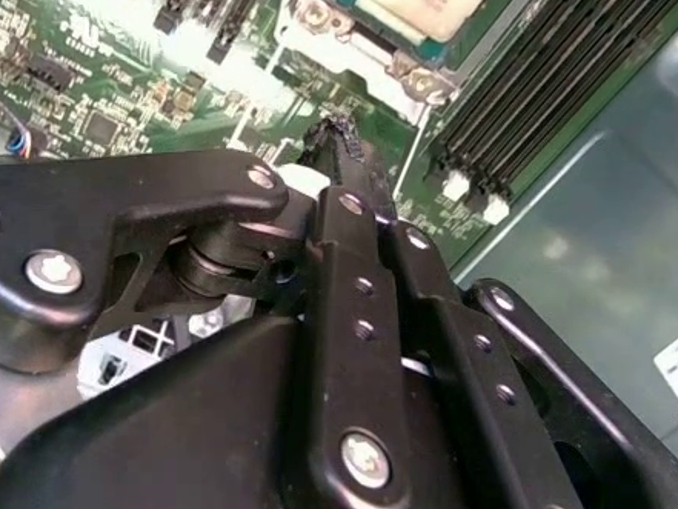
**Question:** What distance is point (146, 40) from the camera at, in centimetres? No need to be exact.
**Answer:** 22 cm.

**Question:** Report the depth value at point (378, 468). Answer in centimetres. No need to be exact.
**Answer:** 7 cm.

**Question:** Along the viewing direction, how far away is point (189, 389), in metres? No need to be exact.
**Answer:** 0.07 m.

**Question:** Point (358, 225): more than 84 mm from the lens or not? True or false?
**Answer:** True.

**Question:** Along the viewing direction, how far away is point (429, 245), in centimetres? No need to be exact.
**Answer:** 14 cm.

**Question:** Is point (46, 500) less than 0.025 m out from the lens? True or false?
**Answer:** False.

